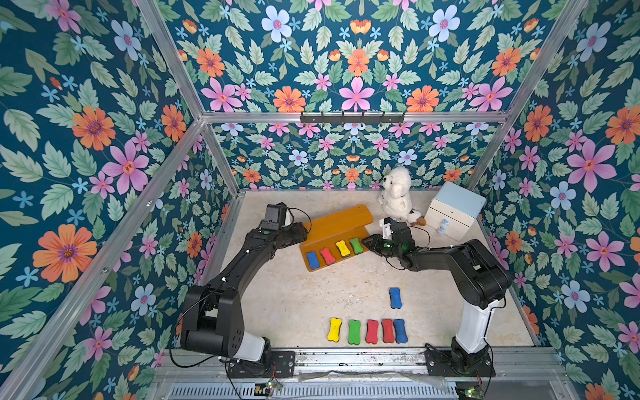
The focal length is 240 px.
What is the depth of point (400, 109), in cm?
95.5
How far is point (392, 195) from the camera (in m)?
0.995
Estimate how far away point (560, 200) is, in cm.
75.8
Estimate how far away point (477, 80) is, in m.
0.865
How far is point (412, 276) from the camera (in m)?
0.944
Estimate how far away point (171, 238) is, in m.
0.831
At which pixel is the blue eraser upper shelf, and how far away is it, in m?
(401, 336), 0.788 m
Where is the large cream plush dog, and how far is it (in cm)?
(396, 196), 99.0 cm
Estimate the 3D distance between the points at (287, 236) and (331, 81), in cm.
56.4
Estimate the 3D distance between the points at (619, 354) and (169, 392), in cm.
120.0
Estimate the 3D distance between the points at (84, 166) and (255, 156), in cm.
62.0
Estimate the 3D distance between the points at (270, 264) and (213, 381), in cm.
39.7
